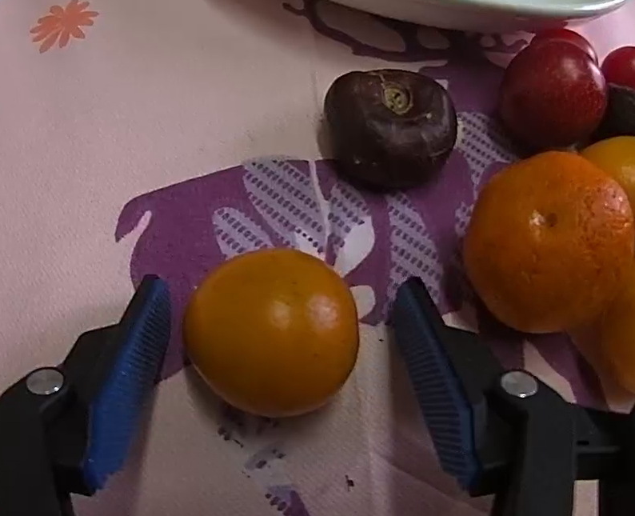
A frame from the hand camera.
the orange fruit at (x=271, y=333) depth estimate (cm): 9
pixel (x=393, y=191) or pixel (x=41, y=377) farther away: pixel (x=393, y=191)
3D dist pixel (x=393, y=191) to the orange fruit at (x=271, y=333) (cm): 7
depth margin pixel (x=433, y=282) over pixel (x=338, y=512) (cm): 3
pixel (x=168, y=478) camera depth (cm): 11
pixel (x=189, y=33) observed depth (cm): 18
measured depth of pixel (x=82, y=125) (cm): 15
